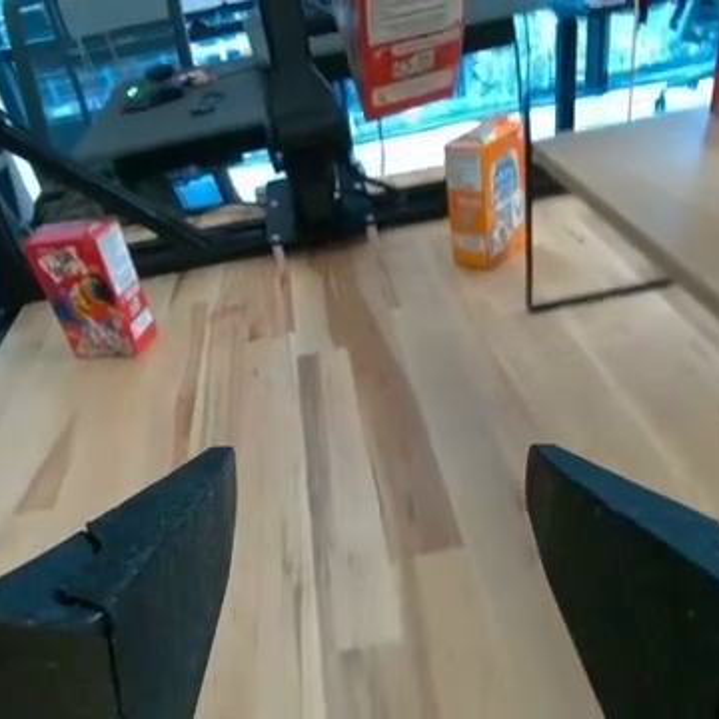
How big is the red box seen at column 78, row 250 along its longest side in millimeters?
129
Would you mind estimating how wide the red box seen at column 78, row 250 is in millimeters?
85
Length of the straight line joining the red box seen at column 78, row 250 and the orange box seen at column 486, row 176 in millimeters?
366
